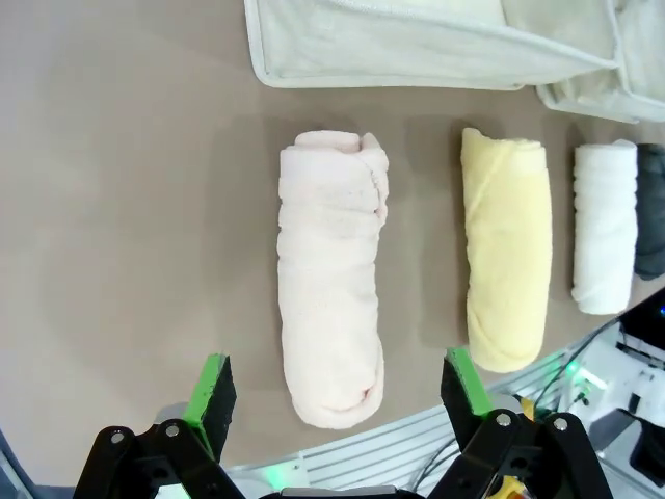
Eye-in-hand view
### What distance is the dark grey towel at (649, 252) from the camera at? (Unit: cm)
41.4 cm

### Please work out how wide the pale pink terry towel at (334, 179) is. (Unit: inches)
2.6 in

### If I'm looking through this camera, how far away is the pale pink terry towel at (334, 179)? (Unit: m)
0.230 m

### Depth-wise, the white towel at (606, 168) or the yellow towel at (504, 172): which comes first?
The yellow towel

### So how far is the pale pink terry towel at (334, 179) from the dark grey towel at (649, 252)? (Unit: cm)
50.4 cm

